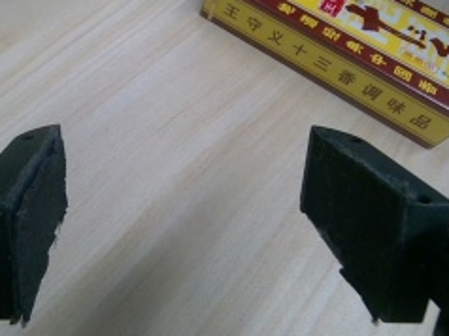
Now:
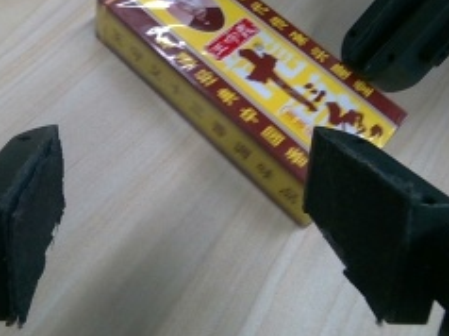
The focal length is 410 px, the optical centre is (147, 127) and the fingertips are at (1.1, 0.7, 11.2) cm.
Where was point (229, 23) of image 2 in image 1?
out of view
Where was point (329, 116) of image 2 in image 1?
[436, 50]
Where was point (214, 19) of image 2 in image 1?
out of view
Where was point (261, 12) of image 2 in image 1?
out of view
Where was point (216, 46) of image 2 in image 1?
[326, 6]
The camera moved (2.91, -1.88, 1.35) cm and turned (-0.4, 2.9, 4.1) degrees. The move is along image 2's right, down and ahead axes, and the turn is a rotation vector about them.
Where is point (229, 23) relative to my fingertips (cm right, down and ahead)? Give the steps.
Match in image 1: out of view, so can't triangulate
Depth by eye ~ 17.0 cm
Right of the camera = (x - centre x) * depth / focal length = (229 - 147) * 17.0 / 410 = 3.4 cm
Down from the camera = (y - centre y) * depth / focal length = (23 - 127) * 17.0 / 410 = -4.3 cm
Offset = (right, down, depth) - fingertips = (3.4, -4.3, 17.0) - (1.1, 0.7, 11.2) = (2.3, -5.0, 5.8) cm
Between the fingers? no
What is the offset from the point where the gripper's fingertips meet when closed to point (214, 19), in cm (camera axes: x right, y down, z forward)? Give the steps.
Match in image 1: out of view, so can't triangulate
Depth by eye ~ 17.0 cm
Right of the camera = (x - centre x) * depth / focal length = (214 - 147) * 17.0 / 410 = 2.8 cm
Down from the camera = (y - centre y) * depth / focal length = (19 - 127) * 17.0 / 410 = -4.5 cm
Offset = (right, down, depth) - fingertips = (2.8, -4.5, 17.0) - (1.1, 0.7, 11.2) = (1.7, -5.2, 5.8) cm
Between the fingers? no
